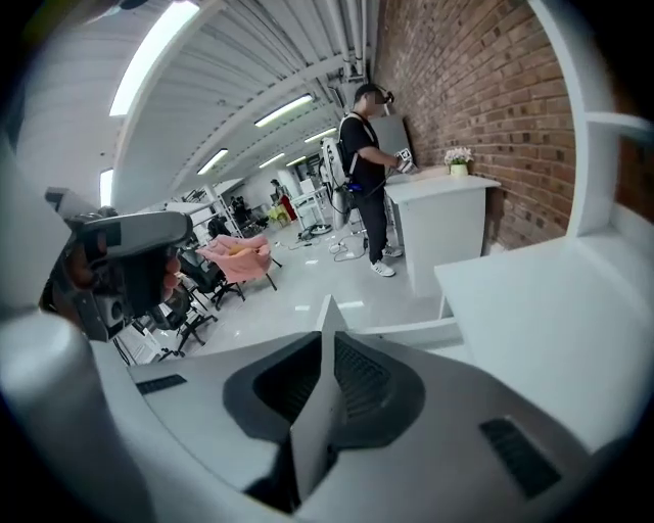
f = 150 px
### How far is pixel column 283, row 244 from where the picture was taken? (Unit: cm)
323.2 centimetres.

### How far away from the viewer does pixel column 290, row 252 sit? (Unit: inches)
105.1 inches.

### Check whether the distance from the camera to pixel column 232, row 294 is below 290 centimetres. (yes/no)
Yes.

